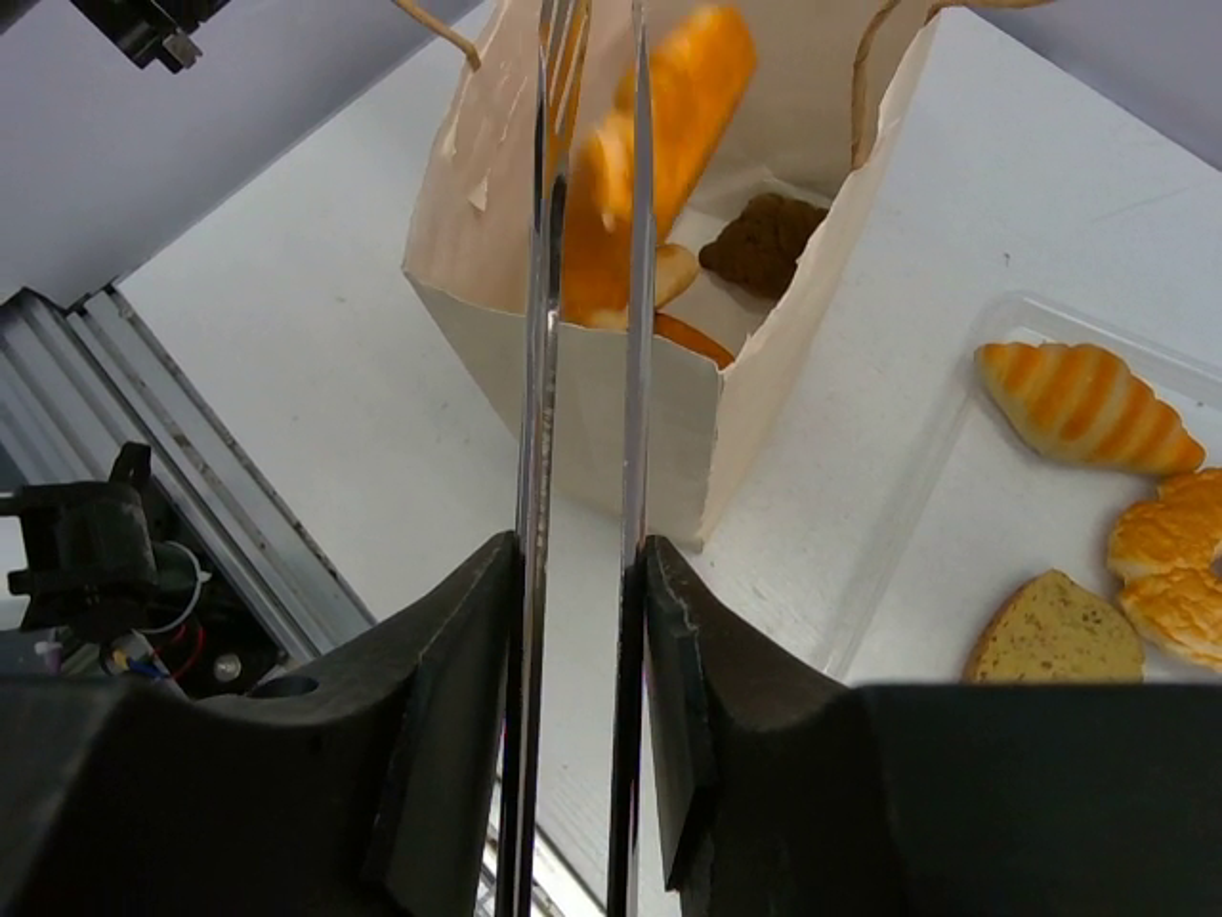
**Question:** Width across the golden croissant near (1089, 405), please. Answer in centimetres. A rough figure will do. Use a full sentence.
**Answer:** In reality, the golden croissant near (1089, 405) is 8 cm wide.

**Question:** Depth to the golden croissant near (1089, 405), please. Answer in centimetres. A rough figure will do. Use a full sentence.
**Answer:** The range from the camera to the golden croissant near (1089, 405) is 47 cm.

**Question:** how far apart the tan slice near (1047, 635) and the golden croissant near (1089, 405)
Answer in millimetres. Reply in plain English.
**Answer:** Straight-line distance, the tan slice near (1047, 635) to the golden croissant near (1089, 405): 148 mm.

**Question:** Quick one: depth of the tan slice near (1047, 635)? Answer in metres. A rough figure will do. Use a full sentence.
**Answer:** The camera sees the tan slice near (1047, 635) at a depth of 0.46 m.

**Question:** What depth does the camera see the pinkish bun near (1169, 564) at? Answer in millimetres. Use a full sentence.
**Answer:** In this image, the depth of the pinkish bun near (1169, 564) is roughly 455 mm.

